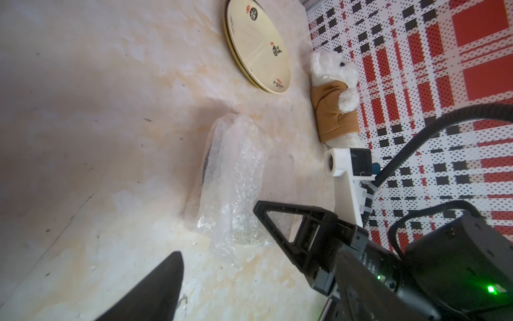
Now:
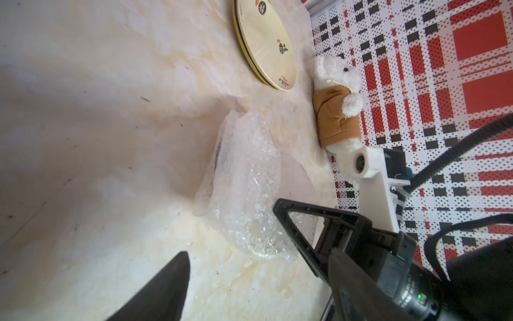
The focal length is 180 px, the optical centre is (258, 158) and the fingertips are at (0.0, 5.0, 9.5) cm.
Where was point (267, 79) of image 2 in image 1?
[260, 85]
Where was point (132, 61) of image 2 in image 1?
[133, 87]
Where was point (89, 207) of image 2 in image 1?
[107, 218]
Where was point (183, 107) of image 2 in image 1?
[182, 121]
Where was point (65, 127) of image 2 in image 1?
[82, 154]
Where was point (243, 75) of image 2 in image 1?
[237, 83]
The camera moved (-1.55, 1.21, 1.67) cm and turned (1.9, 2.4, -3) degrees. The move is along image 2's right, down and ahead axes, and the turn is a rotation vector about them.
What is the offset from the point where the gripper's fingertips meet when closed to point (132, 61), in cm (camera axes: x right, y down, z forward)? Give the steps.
Match in image 1: (133, 87)
Lens distortion: small
Without the rotation = (133, 87) rotated by (-1.9, -2.4, 3) degrees = (127, 85)
Shift in y = 85 - 61 = 24 px
Pixels from centre = 85 - 158 = -73 px
Depth = (focal length · move down - pixels from centre · move ahead) / shift = (180 · 1.21 - (-73) · 1.67) / 24 = (217.8 - (-121.91)) / 24 = 339.71 / 24 = 14.2 cm
Right of the camera ≈ -10.0 cm
Down from the camera ≈ -7.2 cm
Offset = (right, down, depth) - fingertips = (-10.0, -7.2, 14.2) - (0.0, 5.0, 9.5) = (-10.0, -12.2, 4.7) cm
If I closed now, would that point be between the fingertips? no
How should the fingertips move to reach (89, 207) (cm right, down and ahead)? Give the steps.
Match in image 1: (107, 218)
Lens distortion: small, but non-square pixels can throw off triangulation
Estimated depth ≈ 11.6 cm
Right of the camera ≈ -10.9 cm
Down from the camera ≈ 3.0 cm
Offset = (right, down, depth) - fingertips = (-10.9, 3.0, 11.6) - (0.0, 5.0, 9.5) = (-10.9, -2.0, 2.1) cm
If I closed now, would that point be between the fingertips? no
